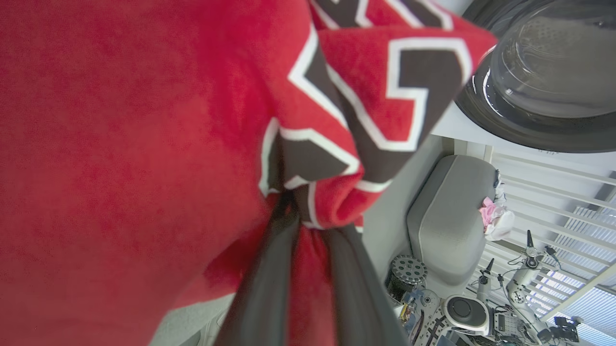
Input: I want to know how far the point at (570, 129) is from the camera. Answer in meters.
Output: about 0.464 meters
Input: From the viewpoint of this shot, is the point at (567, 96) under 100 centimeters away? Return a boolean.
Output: true
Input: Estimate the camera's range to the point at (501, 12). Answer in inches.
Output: about 20.3 inches
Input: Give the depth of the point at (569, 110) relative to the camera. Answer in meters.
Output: about 0.480 meters
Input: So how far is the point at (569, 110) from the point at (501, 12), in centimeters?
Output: about 26.5 centimeters
